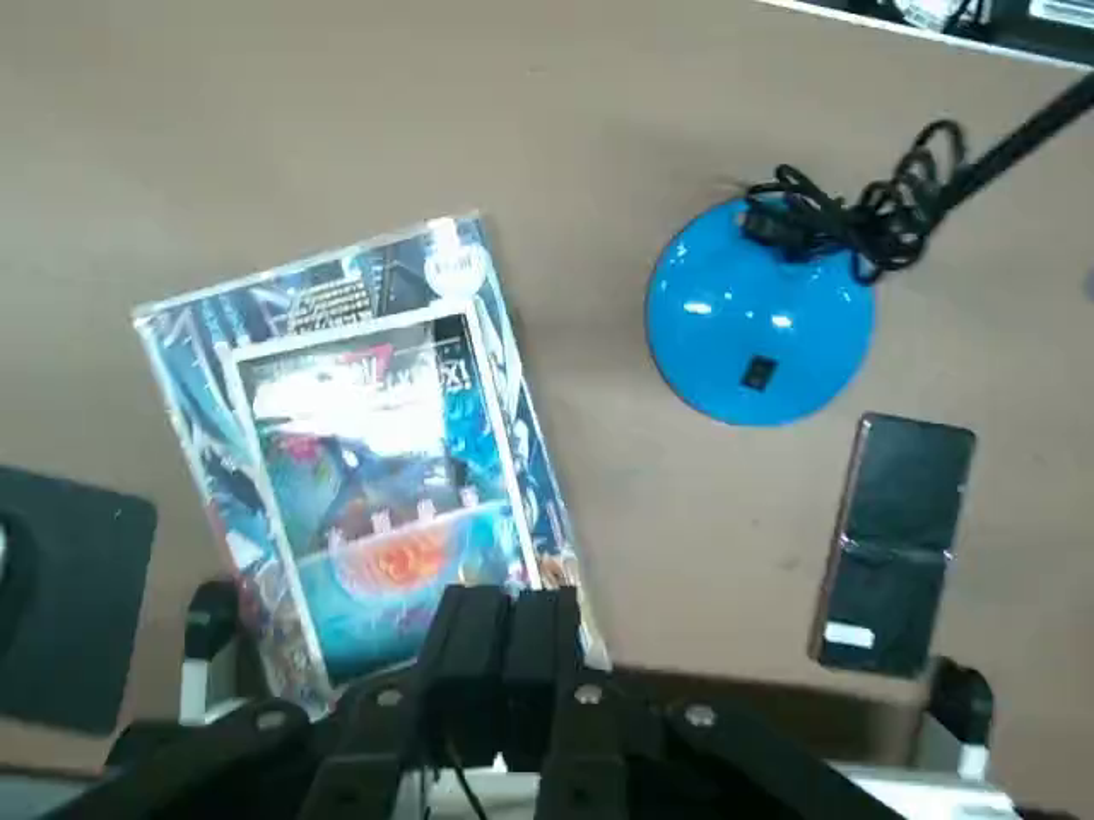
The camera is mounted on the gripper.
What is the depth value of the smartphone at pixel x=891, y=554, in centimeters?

42.3 centimeters.

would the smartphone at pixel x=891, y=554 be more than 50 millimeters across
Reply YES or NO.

YES.

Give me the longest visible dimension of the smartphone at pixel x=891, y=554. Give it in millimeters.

167 millimeters.

